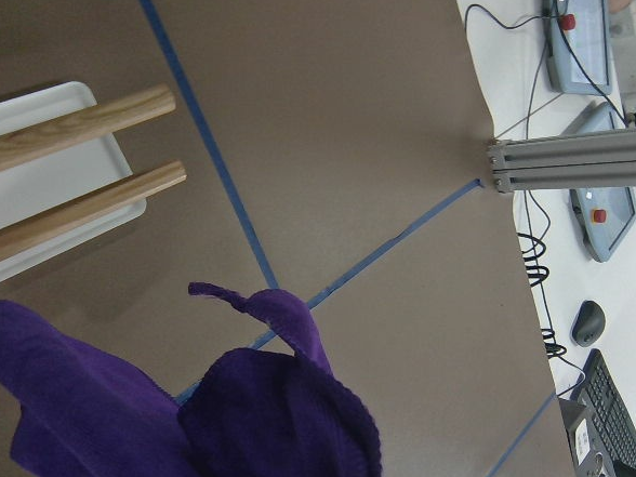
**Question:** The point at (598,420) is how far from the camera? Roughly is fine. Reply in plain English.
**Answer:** From where the picture was taken, the point at (598,420) is about 45in away.

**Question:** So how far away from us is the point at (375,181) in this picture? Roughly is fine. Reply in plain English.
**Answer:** The camera's distance to the point at (375,181) comes out to 22in.

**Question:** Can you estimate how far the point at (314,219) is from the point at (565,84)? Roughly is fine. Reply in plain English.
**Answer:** The 3D distance between the point at (565,84) and the point at (314,219) comes to 28in.

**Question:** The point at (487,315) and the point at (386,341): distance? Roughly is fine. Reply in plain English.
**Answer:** The direct distance between the point at (487,315) and the point at (386,341) works out to 8in.

